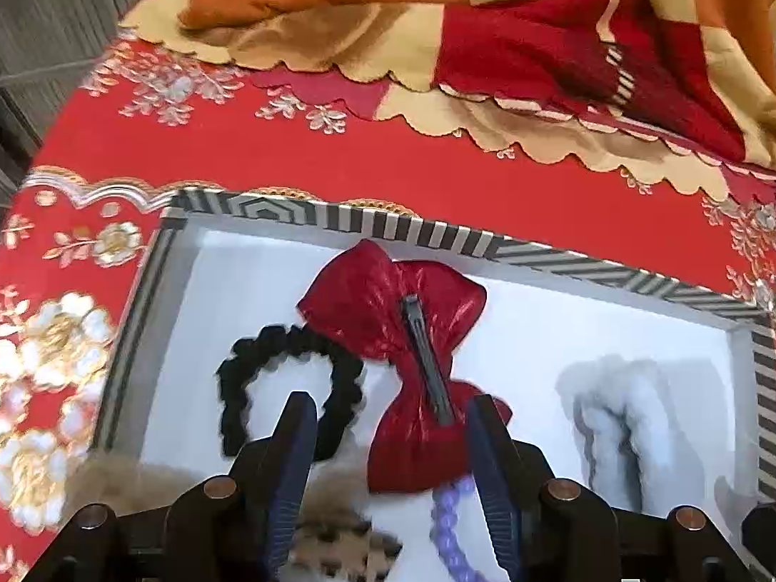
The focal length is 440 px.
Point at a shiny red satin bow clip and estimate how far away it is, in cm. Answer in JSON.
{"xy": [356, 295], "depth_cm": 18.6}
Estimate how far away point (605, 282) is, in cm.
20.0
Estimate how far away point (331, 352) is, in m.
0.18
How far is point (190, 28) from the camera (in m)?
0.27
